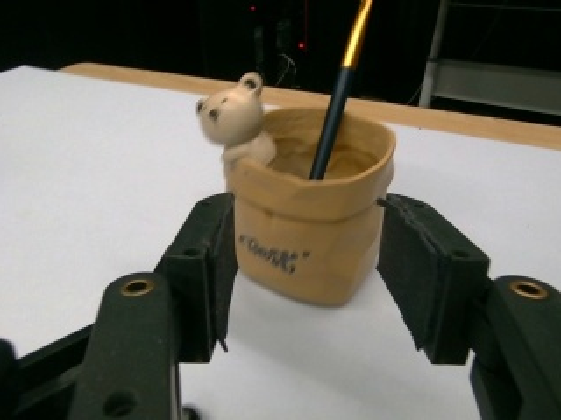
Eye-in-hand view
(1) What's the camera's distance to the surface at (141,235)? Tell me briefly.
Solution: Close to 0.246 m.
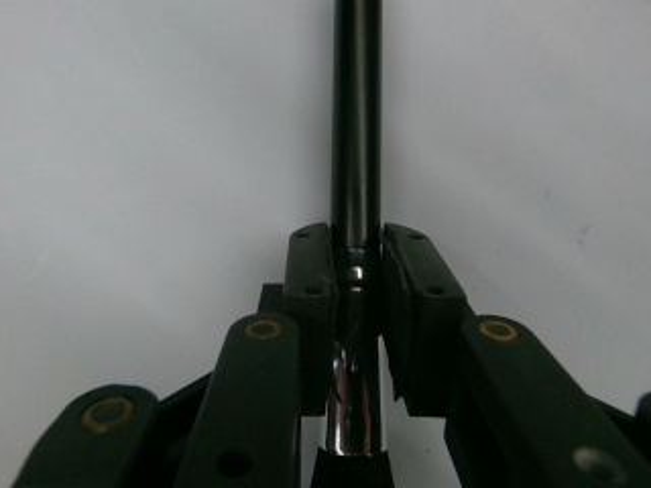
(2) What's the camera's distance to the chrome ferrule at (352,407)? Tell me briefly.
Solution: Close to 0.084 m.
